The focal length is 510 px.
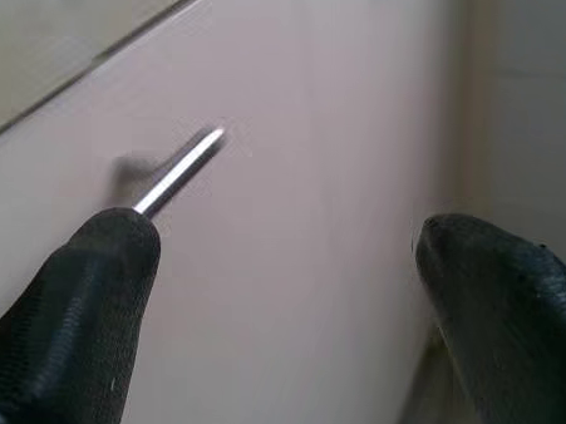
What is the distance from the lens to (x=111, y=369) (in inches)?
2.87

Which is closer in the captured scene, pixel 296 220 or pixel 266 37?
pixel 266 37

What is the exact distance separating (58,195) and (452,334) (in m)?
0.130

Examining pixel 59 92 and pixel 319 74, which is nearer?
pixel 59 92

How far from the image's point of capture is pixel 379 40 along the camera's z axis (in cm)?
36.4

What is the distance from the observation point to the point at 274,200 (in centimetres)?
29.9

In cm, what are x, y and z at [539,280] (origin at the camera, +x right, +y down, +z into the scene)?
(3.4, 0.9, 7.0)

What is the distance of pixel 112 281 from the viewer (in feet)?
0.239

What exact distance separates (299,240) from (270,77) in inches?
4.82

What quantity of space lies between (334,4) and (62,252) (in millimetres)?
264

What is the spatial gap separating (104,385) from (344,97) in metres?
0.298

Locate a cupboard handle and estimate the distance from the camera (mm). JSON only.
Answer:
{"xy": [180, 166], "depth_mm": 188}

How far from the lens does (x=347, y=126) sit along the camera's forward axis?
0.358 m

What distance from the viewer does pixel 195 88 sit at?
0.210m

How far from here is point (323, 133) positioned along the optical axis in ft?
1.080

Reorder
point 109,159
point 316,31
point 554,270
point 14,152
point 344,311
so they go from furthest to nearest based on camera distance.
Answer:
point 344,311
point 316,31
point 109,159
point 14,152
point 554,270

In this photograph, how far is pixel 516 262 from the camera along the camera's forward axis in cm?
7.4

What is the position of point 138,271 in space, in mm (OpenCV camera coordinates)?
(-25, 10, 87)
